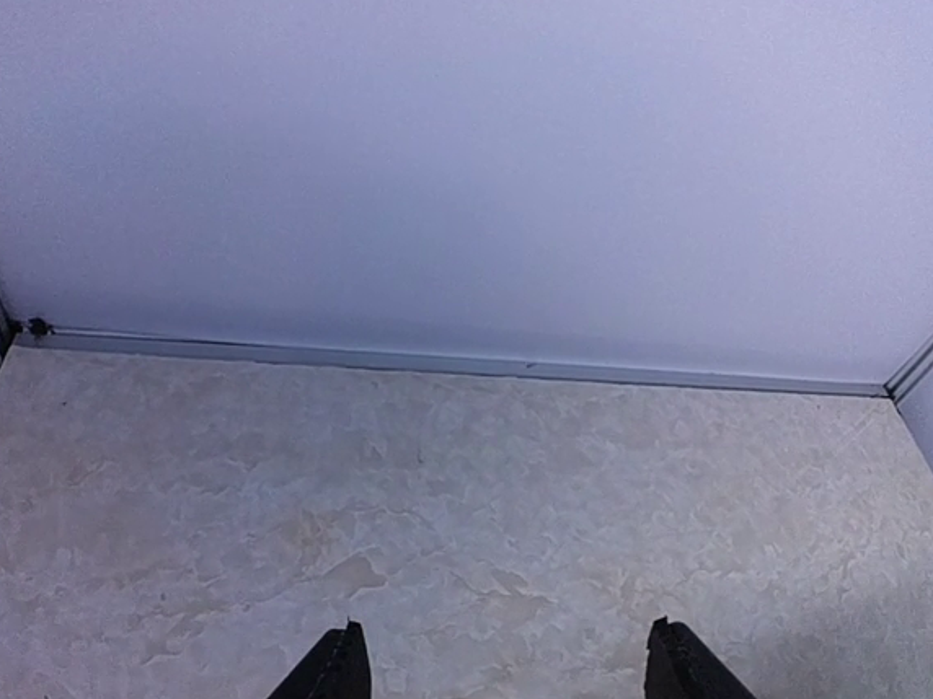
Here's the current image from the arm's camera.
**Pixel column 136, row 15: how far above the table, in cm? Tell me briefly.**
Measured up from the table, pixel column 136, row 15 is at 27.9 centimeters.

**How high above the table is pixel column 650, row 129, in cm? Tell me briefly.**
Measured up from the table, pixel column 650, row 129 is at 25.1 centimeters.

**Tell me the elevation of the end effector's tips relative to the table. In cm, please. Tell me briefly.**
The tool tip's height over the table is 28.5 centimeters.

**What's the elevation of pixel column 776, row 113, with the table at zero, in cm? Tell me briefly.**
Pixel column 776, row 113 is 30.2 centimeters above the table.

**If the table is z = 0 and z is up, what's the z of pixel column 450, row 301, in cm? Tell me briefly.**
Relative to the table, the height of pixel column 450, row 301 is 5.2 centimeters.

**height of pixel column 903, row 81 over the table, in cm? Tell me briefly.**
Pixel column 903, row 81 is 38.8 centimeters above the table.

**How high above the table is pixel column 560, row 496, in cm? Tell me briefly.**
Pixel column 560, row 496 is 0.0 centimeters above the table.

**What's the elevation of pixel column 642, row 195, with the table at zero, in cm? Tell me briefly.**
Measured up from the table, pixel column 642, row 195 is at 19.2 centimeters.

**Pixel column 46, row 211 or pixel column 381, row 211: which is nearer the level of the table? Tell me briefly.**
Of pixel column 46, row 211 and pixel column 381, row 211, pixel column 46, row 211 is lower.

